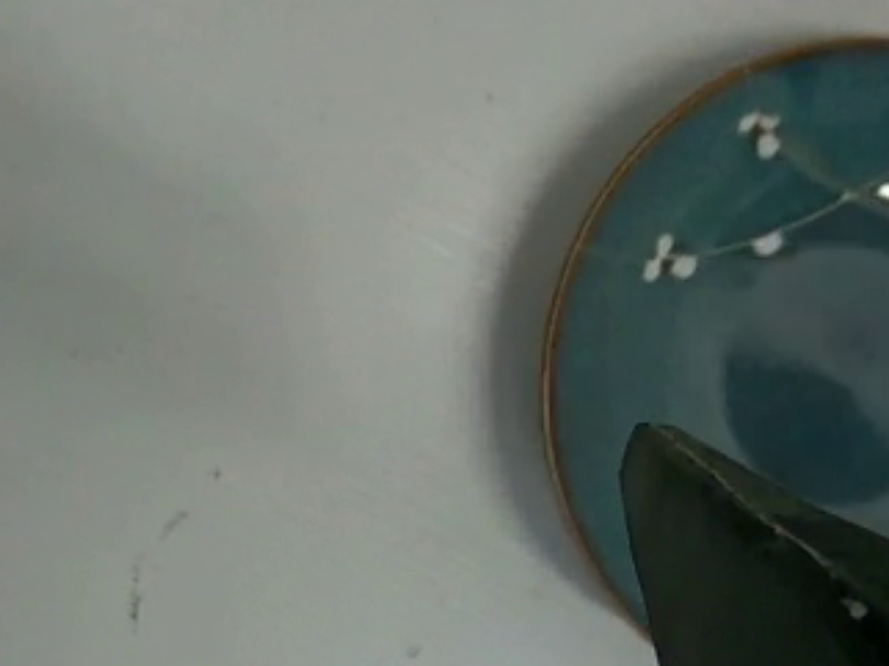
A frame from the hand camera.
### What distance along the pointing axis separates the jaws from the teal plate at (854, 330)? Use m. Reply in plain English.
The forward offset of the teal plate at (854, 330) from the gripper's fingertips along the gripper's pointing direction is 0.133 m.

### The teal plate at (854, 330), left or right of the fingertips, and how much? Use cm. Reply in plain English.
The left/right displacement of the teal plate at (854, 330) relative to the tool tip is 17.0 cm to the right.

